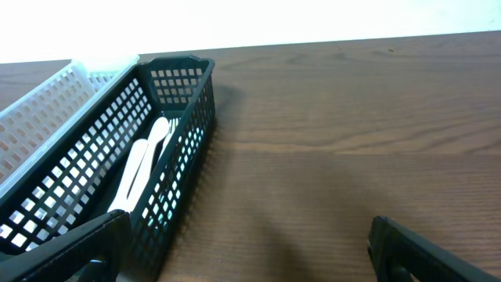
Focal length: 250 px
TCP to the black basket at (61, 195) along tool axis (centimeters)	13.2
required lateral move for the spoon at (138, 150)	left
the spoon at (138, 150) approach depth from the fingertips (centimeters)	23.6
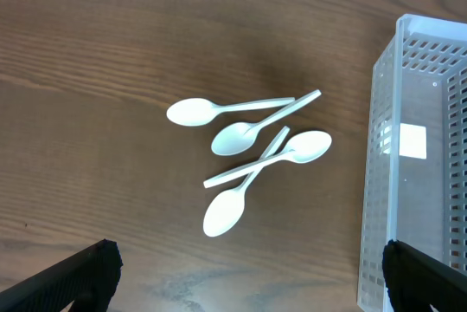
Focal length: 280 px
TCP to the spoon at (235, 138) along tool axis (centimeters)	25.8
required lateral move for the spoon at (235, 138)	left
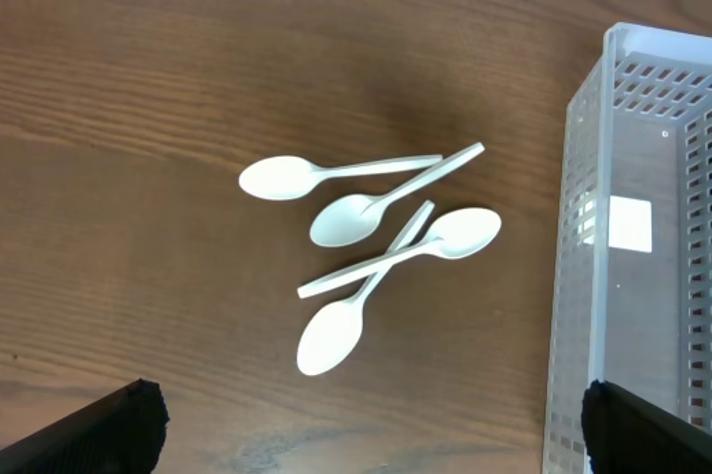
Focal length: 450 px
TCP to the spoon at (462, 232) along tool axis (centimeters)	25.6
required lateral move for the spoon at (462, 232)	right
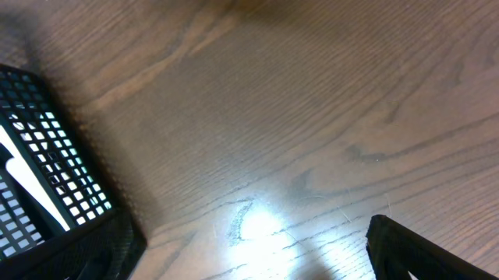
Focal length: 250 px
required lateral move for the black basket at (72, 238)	left
